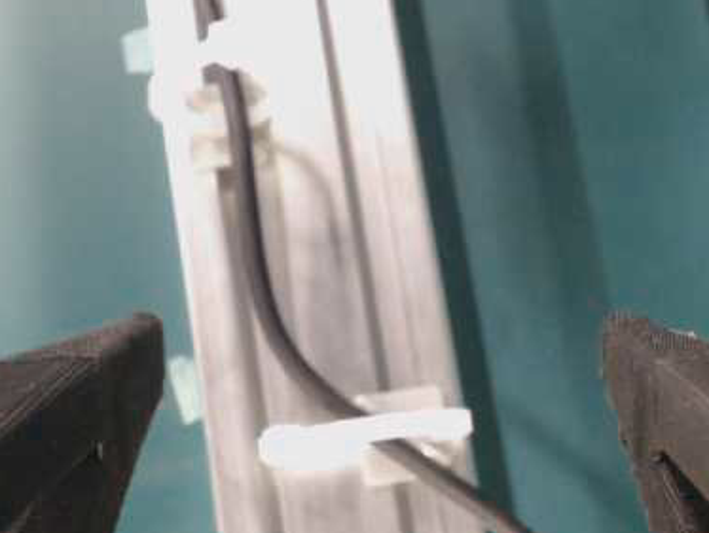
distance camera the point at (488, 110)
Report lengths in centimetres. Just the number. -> 32.5
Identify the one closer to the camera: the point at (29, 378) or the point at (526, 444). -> point at (29, 378)
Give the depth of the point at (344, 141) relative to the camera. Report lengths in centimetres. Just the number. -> 29.9
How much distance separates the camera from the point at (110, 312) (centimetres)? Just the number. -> 31.6
